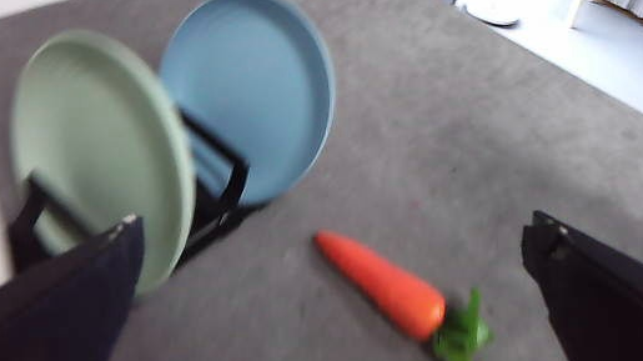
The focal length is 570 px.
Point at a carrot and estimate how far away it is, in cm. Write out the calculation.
Location: (405, 297)
Edges: (332, 232), (483, 343)
Size in the image = sqrt((483 - 332)**2 + (343 - 232)**2) = 187 px
Actual size ~ 16.7 cm
Depth = focal length * actual size / size in the image = 570 * 16.7 / 187 = 50.9 cm
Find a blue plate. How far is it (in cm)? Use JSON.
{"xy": [246, 68], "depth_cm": 56.3}
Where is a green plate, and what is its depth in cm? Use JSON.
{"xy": [96, 124], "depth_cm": 47.3}
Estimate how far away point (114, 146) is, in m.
0.467
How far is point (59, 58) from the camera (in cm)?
46.2
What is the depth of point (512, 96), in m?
0.827
